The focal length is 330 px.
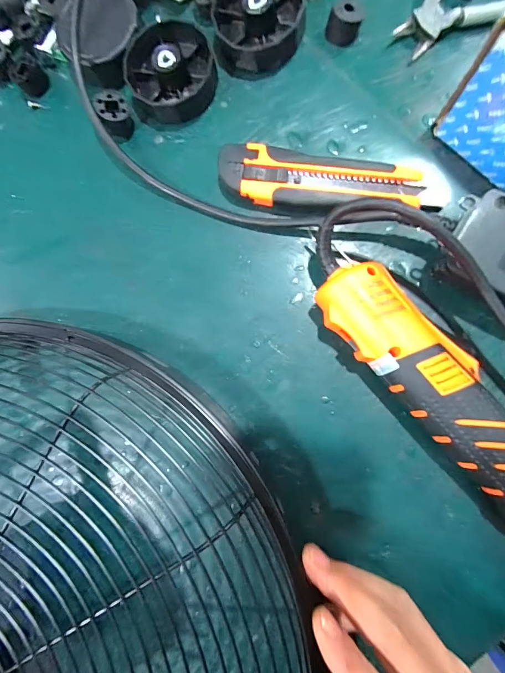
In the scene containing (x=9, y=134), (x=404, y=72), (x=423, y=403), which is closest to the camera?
(x=423, y=403)

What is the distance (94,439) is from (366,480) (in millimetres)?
200

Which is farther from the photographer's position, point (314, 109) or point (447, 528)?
point (314, 109)

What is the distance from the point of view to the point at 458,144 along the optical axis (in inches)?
8.88

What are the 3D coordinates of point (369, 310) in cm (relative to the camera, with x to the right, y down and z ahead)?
(7.1, -1.6, 19.9)

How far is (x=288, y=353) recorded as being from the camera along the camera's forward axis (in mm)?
240

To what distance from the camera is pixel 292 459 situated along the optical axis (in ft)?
0.76

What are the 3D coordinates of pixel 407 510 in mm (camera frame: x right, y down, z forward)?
(104, 117, 221)

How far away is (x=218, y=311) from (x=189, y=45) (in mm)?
208

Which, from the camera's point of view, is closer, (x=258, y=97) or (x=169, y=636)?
(x=169, y=636)

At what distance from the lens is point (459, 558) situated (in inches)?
8.41

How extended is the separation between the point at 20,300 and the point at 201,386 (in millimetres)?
170

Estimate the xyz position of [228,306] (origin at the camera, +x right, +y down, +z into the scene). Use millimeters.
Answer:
(-18, -22, 245)

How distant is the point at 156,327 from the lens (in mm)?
252

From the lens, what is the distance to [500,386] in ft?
0.72

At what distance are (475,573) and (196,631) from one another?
189 mm

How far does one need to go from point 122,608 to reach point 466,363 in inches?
11.34

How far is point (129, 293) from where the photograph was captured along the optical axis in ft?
0.84

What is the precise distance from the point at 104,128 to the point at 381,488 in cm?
32.7

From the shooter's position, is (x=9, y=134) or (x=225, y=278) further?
(x=9, y=134)

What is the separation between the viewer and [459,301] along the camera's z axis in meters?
0.23

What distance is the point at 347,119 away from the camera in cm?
24.8

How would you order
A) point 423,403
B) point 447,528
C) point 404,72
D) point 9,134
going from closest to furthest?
point 423,403
point 447,528
point 404,72
point 9,134
